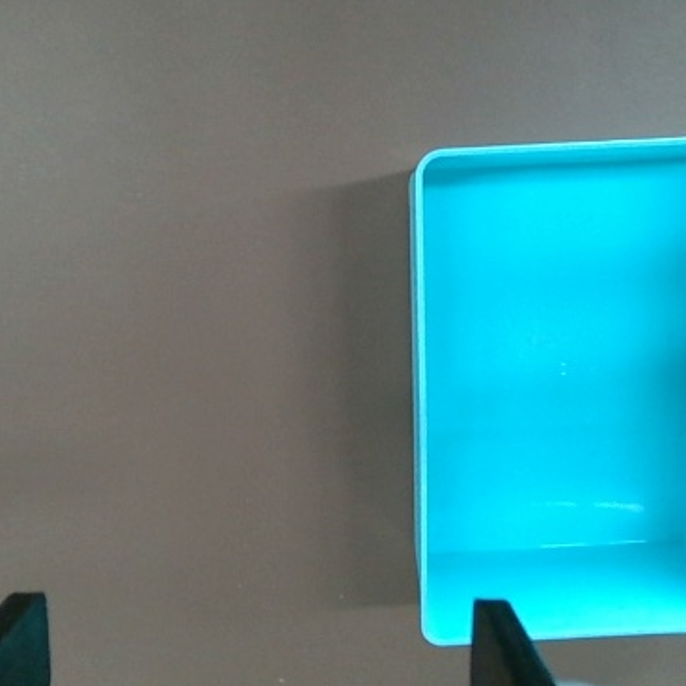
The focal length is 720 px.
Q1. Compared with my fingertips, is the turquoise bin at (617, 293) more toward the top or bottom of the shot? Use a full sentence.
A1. The turquoise bin at (617, 293) is nearer the top of the shot than the fingertips.

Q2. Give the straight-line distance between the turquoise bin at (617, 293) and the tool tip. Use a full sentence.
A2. The turquoise bin at (617, 293) lies roughly 0.440 m from the fingertips.

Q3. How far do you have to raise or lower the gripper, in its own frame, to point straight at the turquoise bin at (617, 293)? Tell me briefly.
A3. You'd move 0.060 m up.

